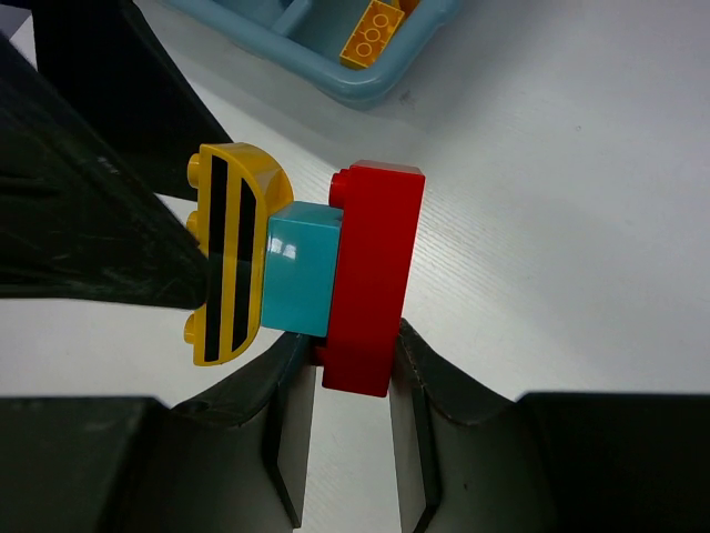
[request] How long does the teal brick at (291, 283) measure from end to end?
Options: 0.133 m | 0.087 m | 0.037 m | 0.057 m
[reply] 0.037 m
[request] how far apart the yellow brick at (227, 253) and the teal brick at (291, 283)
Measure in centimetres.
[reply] 1.9 cm
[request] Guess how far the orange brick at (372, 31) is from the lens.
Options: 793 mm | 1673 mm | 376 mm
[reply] 376 mm
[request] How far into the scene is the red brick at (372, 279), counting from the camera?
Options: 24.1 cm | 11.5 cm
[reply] 11.5 cm
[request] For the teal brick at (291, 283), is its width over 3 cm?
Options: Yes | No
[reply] No
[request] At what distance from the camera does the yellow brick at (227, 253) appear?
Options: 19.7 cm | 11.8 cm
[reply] 11.8 cm
